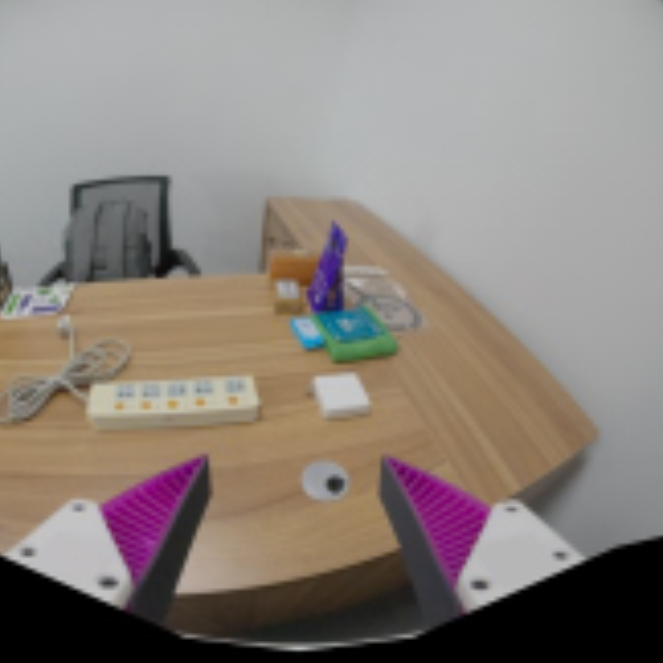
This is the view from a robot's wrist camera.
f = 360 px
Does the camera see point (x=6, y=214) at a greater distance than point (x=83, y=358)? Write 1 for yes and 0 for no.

1

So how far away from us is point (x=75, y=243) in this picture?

around 981 mm

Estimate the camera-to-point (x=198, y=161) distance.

around 1587 mm

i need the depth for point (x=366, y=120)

around 1473 mm

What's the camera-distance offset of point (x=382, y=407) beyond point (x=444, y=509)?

around 499 mm

